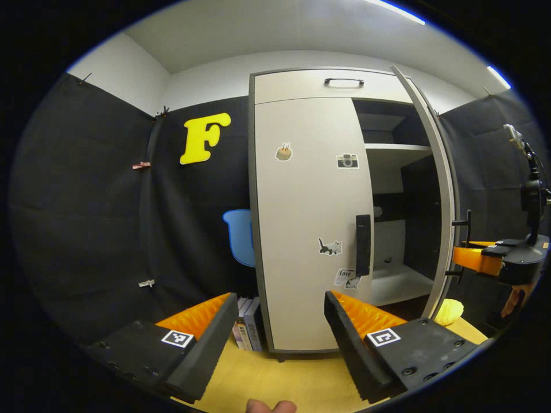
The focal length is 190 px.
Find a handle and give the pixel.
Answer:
[344,82]

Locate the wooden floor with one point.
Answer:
(280, 378)

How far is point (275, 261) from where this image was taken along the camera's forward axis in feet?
1.331

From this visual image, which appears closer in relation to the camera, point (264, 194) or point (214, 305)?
point (214, 305)

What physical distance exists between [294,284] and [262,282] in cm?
7.8

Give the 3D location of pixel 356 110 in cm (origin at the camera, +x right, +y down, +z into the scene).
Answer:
(25.4, -34.4, 46.7)

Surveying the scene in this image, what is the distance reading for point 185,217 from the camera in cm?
87.0

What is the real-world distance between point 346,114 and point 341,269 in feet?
1.422

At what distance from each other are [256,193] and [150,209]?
77.6cm

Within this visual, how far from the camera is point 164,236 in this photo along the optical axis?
0.862 m

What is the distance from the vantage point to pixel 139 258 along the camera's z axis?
0.751 metres

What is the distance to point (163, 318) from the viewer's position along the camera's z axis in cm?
75.3

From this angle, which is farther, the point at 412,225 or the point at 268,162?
the point at 412,225

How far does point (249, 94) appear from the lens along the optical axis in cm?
43.3

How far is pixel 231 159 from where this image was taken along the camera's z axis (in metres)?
0.876

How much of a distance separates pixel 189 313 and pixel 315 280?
1.148ft

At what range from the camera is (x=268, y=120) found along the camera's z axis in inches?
16.47

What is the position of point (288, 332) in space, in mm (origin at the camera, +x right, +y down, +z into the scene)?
(36, 405, 403)

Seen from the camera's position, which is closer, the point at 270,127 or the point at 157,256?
the point at 270,127
